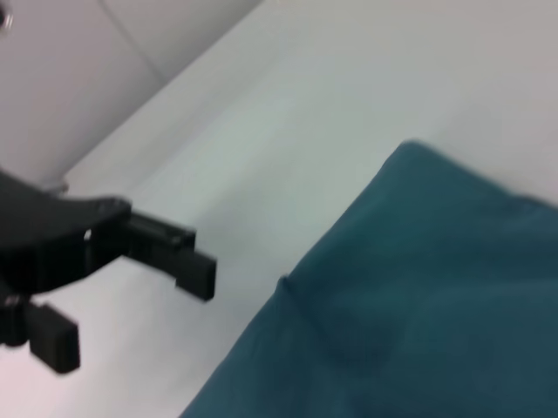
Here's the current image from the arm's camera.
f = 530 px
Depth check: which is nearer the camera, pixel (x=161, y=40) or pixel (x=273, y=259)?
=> pixel (x=273, y=259)
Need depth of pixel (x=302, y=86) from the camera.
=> roughly 0.531 metres
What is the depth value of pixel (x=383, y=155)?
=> roughly 0.390 metres
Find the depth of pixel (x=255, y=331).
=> roughly 0.309 metres
